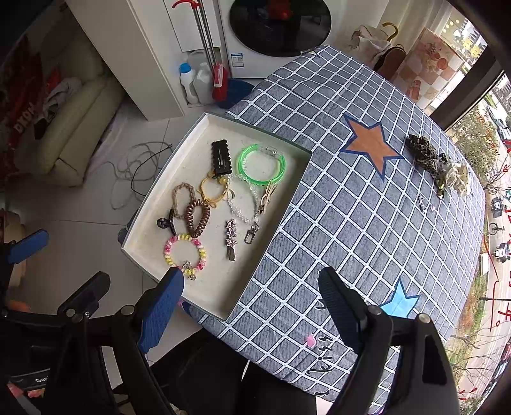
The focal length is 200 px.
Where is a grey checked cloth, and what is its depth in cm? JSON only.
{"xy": [355, 222], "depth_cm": 30.2}
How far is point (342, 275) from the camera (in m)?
0.286
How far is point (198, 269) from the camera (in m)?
0.291
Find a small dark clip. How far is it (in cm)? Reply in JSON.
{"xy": [251, 234], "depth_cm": 30.3}
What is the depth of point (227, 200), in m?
0.314
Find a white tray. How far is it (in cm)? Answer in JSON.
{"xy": [219, 286], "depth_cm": 28.9}
